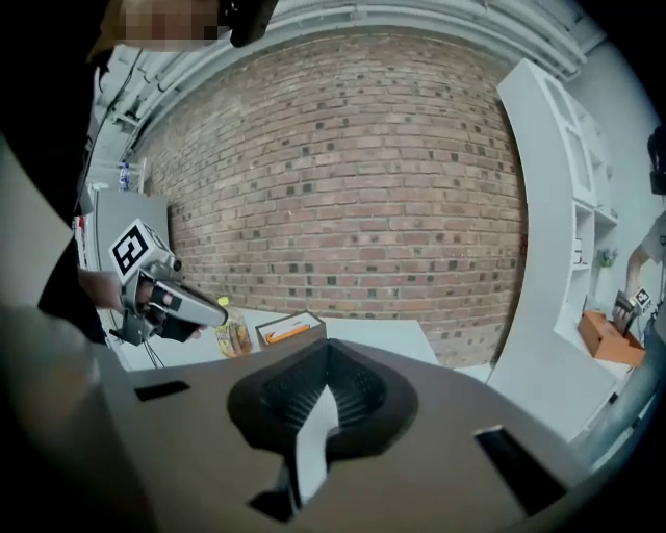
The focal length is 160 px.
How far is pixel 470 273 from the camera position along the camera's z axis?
571 mm

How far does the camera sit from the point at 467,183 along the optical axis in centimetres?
50.9

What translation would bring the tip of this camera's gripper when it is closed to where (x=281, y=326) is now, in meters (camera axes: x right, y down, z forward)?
(-0.164, 0.170, 0.406)

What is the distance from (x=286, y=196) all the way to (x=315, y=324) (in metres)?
0.556

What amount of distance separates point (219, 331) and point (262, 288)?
38.6 cm

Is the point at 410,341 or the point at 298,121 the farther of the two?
the point at 298,121

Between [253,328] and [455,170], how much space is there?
1121 mm

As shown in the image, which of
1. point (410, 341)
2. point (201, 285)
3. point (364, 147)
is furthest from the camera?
point (201, 285)

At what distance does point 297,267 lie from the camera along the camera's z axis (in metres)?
0.717

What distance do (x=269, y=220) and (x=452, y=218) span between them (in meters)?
0.820

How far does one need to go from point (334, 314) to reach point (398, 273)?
348 millimetres

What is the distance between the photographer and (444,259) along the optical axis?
588 mm

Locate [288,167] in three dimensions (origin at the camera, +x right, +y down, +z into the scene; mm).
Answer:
(-191, -439, 642)

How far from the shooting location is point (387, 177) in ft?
1.892

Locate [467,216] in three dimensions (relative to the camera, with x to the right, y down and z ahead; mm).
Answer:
(594, -202, 535)

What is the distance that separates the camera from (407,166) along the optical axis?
1.808 feet

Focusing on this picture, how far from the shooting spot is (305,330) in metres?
0.443

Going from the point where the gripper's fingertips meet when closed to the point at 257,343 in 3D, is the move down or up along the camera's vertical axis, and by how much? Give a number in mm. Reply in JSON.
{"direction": "down", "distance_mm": 248}

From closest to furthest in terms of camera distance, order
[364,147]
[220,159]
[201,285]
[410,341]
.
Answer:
1. [410,341]
2. [364,147]
3. [220,159]
4. [201,285]

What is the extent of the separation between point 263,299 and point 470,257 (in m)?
1.028

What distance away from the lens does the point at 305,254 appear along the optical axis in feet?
2.292

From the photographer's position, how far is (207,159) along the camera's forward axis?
0.713m

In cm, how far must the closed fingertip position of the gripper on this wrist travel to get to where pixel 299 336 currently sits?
36.9

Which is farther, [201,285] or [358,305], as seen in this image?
[201,285]

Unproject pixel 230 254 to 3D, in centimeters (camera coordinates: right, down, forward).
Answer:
(-55.2, -4.5, 78.1)

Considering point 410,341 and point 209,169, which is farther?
point 209,169

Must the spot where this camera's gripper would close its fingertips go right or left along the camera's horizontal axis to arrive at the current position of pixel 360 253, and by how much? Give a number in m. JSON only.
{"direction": "right", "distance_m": 0.134}
